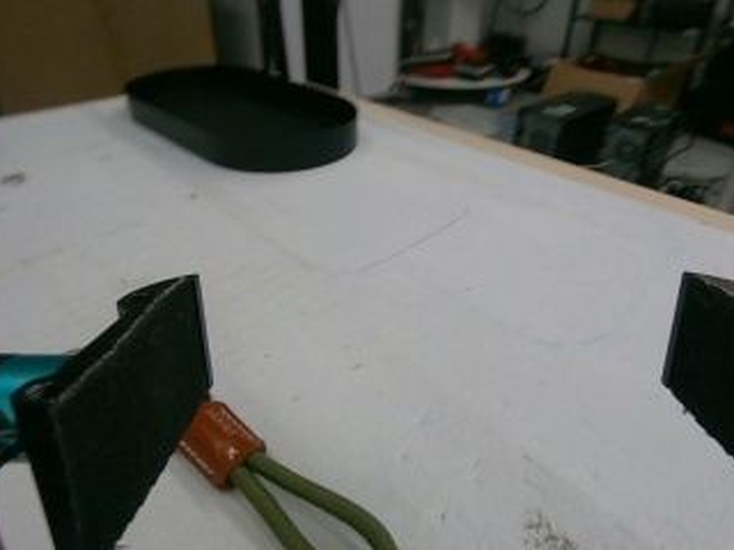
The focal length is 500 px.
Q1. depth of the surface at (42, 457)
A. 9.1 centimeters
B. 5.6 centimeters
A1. B

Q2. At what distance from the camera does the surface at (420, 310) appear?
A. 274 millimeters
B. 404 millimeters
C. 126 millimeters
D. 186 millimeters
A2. A

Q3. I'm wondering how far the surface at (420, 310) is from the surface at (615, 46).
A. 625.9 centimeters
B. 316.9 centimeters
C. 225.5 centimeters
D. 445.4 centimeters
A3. B

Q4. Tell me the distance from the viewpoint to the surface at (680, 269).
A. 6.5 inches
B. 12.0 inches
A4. B

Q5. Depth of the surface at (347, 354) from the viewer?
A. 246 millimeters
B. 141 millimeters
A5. A

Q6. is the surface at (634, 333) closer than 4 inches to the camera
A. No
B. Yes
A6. A

